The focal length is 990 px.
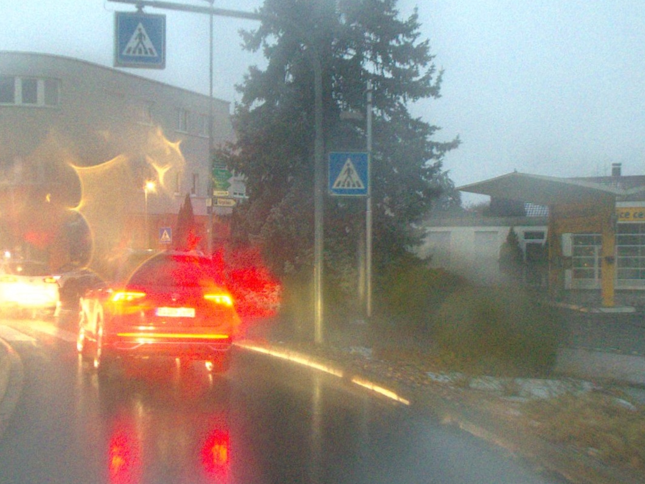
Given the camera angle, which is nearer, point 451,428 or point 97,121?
point 451,428

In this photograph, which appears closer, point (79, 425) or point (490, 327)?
point (79, 425)

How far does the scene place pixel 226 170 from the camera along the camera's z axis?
2797 centimetres

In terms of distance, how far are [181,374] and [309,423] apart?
552cm

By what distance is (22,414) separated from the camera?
949cm

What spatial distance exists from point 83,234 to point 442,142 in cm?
2717

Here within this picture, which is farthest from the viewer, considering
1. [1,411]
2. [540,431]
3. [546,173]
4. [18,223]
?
[18,223]

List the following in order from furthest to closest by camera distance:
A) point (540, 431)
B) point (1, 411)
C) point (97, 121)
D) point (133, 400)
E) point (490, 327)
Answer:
point (97, 121) > point (490, 327) > point (133, 400) > point (1, 411) > point (540, 431)

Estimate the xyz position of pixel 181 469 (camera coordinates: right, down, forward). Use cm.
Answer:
(-177, 274, 1233)

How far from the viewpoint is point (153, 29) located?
16.3 m

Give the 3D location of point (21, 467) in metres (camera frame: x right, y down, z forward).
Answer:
(-2.23, 1.59, 7.20)

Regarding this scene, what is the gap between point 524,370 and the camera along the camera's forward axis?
14.5 metres

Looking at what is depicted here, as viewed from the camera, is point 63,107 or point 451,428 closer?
point 451,428

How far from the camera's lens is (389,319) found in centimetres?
2382

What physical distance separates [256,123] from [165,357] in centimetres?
1941

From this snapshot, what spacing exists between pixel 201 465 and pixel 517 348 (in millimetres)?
4959

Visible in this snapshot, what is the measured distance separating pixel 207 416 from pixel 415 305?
388 inches

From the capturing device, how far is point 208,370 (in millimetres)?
12448

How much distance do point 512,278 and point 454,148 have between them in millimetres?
19508

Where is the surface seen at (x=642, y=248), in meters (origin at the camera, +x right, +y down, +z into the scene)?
(14.79, 0.28, 46.33)

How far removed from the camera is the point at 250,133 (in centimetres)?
2825

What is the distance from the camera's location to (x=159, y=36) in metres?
16.3

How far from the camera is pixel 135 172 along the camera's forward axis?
5243 centimetres
